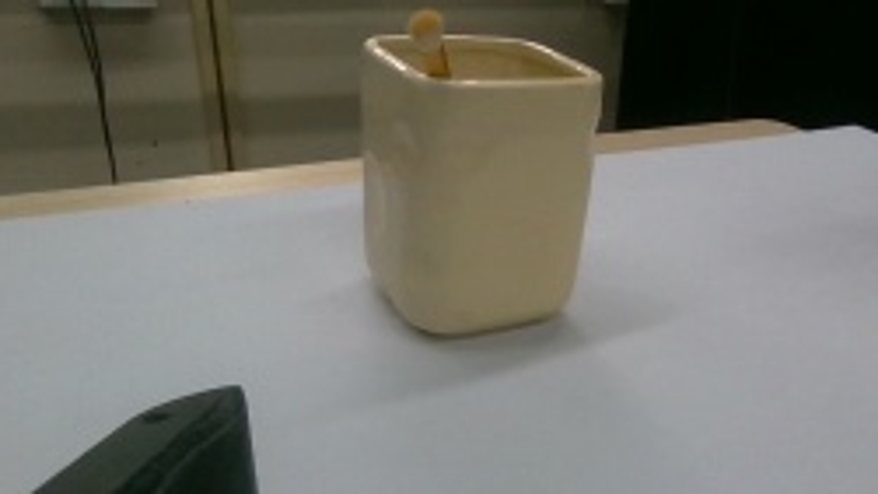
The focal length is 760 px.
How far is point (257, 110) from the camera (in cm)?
145.4
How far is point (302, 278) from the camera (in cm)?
36.6
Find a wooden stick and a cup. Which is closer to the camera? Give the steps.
Wooden stick: at (432, 40), depth ≈ 25.5 cm
Cup: at (480, 183), depth ≈ 29.1 cm
Depths: 25.5 < 29.1
Closer: wooden stick
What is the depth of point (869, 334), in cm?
37.6
